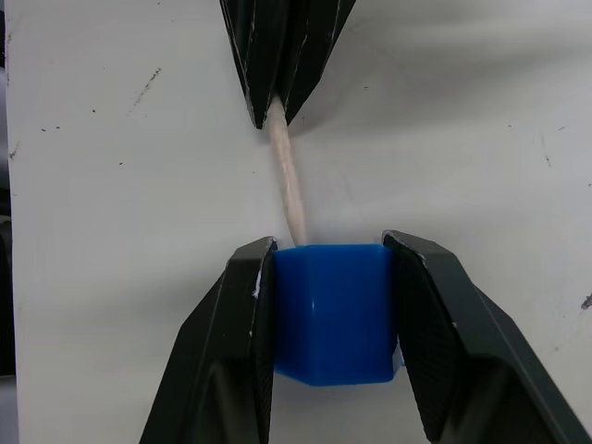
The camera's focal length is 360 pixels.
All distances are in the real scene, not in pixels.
| dist pixel column 344, row 266 to pixel column 561, row 340 | 7.4 centimeters |
| camera-nearest of pixel column 224, row 132 and pixel column 272, row 311 | Pixel column 272, row 311 |
| pixel column 352, row 100 range from camera | 11.7 centimeters |
| proximity winner pixel column 561, row 340 vs pixel column 345, row 368 | Pixel column 345, row 368 |
